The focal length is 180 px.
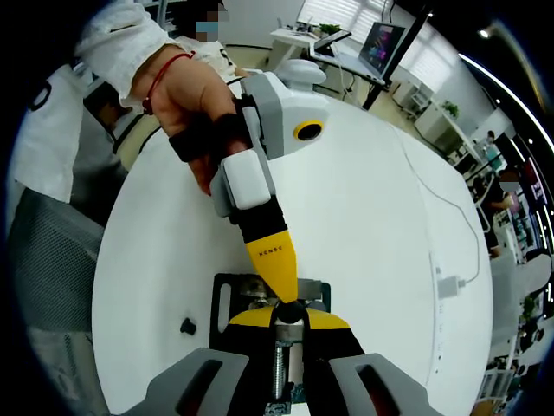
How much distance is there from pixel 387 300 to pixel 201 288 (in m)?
0.256

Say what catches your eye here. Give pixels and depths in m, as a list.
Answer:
- rubber stopper [291, 308]: 0.117 m

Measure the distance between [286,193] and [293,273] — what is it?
0.554ft

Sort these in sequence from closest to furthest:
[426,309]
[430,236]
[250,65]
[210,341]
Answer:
1. [210,341]
2. [426,309]
3. [430,236]
4. [250,65]

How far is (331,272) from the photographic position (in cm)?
22.6

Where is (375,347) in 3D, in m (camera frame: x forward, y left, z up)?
(0.195, -0.127, -0.179)

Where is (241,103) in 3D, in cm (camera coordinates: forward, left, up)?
(11.2, 3.2, 8.6)

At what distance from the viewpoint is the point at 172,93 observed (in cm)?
9.4

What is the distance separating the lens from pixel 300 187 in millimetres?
269

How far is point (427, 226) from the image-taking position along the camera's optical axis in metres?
0.324

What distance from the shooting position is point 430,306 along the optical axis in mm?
245

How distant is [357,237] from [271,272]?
19.6 cm

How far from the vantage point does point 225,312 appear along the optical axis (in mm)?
174

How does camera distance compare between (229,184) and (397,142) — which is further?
(397,142)

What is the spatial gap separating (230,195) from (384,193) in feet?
1.043

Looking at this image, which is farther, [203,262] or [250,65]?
[250,65]

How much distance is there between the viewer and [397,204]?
1.047 feet

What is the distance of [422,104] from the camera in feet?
7.808
